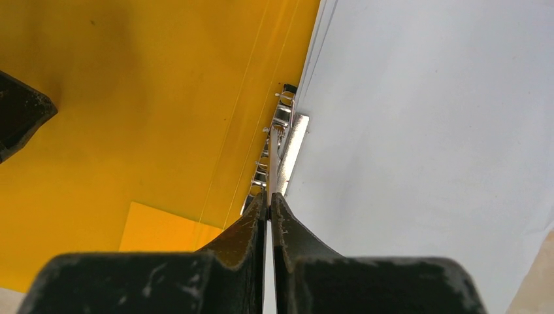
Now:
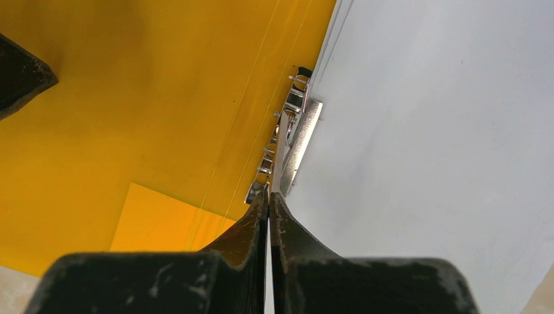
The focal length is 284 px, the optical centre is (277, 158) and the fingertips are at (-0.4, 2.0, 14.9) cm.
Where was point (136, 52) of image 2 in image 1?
[132, 81]
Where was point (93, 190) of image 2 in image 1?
[95, 211]
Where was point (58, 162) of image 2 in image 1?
[60, 187]
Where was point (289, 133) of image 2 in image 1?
[279, 147]
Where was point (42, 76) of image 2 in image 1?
[43, 108]
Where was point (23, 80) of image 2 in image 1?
[26, 115]
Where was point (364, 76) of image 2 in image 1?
[346, 90]
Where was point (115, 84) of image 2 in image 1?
[112, 111]
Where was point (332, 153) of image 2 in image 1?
[320, 163]
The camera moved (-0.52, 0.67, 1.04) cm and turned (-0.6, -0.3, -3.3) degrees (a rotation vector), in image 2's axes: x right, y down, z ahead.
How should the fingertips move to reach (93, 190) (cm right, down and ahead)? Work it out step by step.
Match in image 1: (95, 211)
Lens distortion: small
Without the rotation = (95, 211) rotated by (0.6, 0.3, 3.3) degrees = (95, 197)
Parallax in y = 197 - 190 = 7 px, too small to triangulate
Estimated depth: about 20.0 cm
Right of the camera: about -13.1 cm
Down from the camera: about 2.2 cm
Offset = (right, down, depth) - fingertips = (-13.1, 2.2, 20.0) - (-0.4, 2.0, 14.9) = (-12.7, 0.2, 5.1) cm
Between the fingers? no
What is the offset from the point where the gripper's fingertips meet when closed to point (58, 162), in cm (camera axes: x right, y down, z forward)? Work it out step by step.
Match in image 1: (60, 187)
Lens distortion: small
Without the rotation = (60, 187) rotated by (0.6, 0.3, 3.3) degrees = (61, 171)
Parallax in y = 171 - 162 = 9 px, too small to triangulate
Estimated depth: about 19.5 cm
Right of the camera: about -15.3 cm
Down from the camera: about 0.3 cm
Offset = (right, down, depth) - fingertips = (-15.3, 0.3, 19.5) - (-0.4, 2.0, 14.9) = (-14.9, -1.7, 4.6) cm
Between the fingers? no
